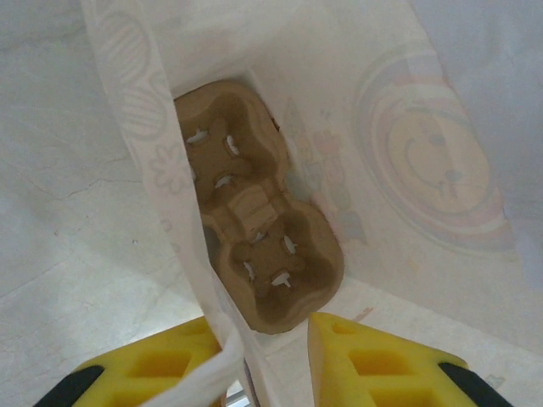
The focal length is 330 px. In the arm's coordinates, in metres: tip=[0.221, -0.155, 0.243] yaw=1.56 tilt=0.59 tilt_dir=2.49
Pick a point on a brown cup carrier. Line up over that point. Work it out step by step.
Brown cup carrier: pixel (277, 264)
Going straight down, the gripper lands at: (175, 246)
Offset right in the image ≈ 0.093 m
Offset up in the image ≈ -0.021 m
Image right, in the arm's axes = (cos(yaw), sin(yaw)) = (cos(1.56), sin(1.56)) = (0.011, 1.000)
Image up, in the arm's axes = (-sin(yaw), cos(yaw)) = (-1.000, 0.011)
Move = offset right × image right + offset up × image up = 0.093 × (0.011, 1.000) + (-0.021) × (-1.000, 0.011) = (0.022, 0.093) m
Goal = tip + move = (0.221, -0.155) + (0.022, 0.093) = (0.243, -0.062) m
Distance to move = √(0.022² + 0.093²) = 0.096 m
Lined up to begin with (within 0.02 m)? 0.096 ≥ 0.02, so no
